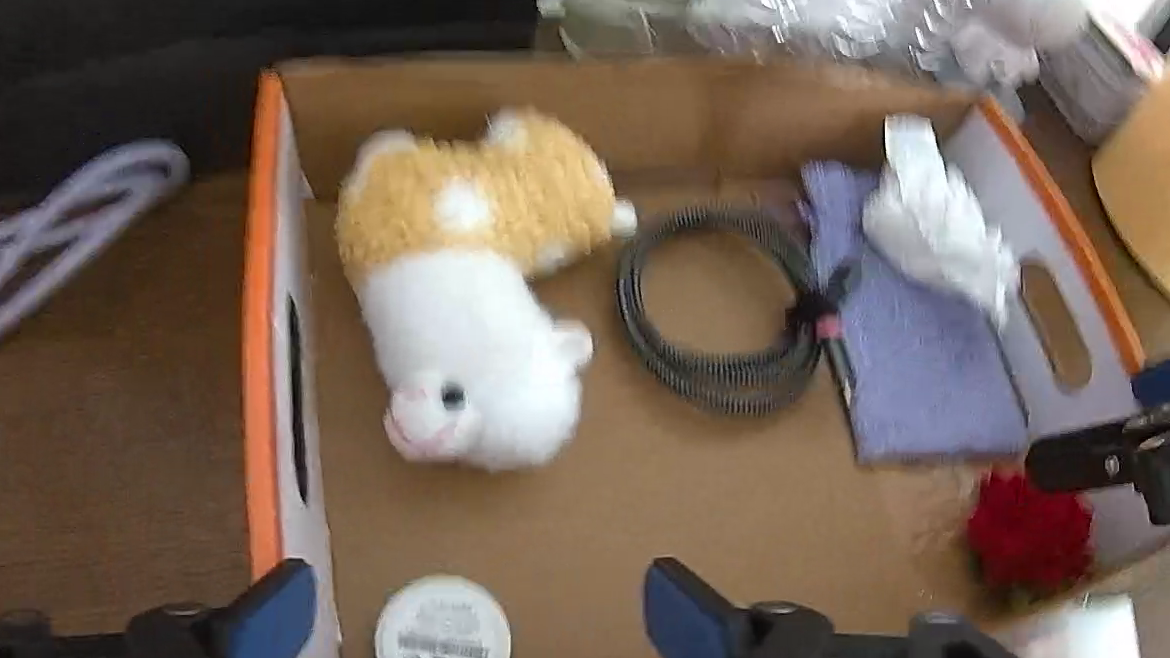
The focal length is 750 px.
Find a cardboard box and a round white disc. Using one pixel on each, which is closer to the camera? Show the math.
Cardboard box: pixel (275, 360), depth ≈ 18.9 cm
Round white disc: pixel (442, 642), depth ≈ 21.4 cm
Depths: 18.9 < 21.4
Answer: cardboard box
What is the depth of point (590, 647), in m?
0.227
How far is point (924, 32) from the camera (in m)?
0.367
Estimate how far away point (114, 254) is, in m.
0.282
